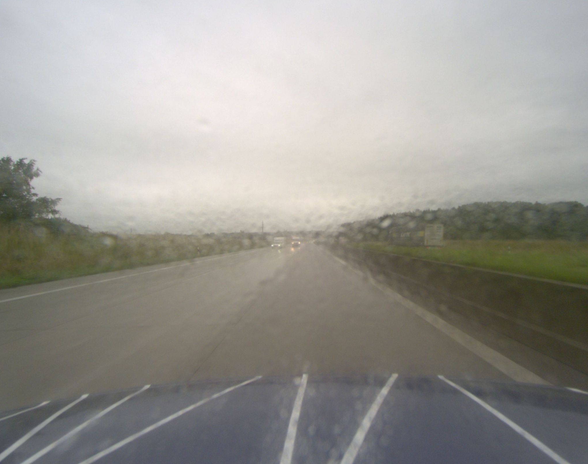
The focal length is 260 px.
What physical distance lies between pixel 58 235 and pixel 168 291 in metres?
17.8

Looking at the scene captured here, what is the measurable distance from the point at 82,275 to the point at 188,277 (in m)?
6.19

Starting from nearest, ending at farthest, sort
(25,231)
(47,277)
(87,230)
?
1. (47,277)
2. (25,231)
3. (87,230)

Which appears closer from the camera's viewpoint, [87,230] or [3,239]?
[3,239]

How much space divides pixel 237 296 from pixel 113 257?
741 inches

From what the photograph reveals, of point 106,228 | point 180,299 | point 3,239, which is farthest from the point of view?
point 106,228

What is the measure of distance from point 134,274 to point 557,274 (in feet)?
56.7

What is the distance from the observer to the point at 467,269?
5.54 meters

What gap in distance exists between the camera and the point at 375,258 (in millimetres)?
11707

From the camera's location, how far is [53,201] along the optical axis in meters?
35.6

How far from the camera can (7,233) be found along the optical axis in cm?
1712

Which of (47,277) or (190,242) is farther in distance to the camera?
(190,242)

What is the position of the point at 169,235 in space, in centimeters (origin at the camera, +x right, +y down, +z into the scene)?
(-1697, 51, 3703)

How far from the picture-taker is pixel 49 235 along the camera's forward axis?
802 inches

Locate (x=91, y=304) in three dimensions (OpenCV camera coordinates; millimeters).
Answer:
(-5826, 2105, 7827)

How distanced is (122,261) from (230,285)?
16.6 metres

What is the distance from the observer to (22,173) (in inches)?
1324

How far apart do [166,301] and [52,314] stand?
2489 millimetres

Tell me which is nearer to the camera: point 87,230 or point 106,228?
point 87,230

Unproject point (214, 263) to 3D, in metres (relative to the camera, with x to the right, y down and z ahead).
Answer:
(-5.93, 2.44, 20.03)

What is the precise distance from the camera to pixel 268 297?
7576mm

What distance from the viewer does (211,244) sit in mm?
45771

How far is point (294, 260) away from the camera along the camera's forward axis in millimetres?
20814
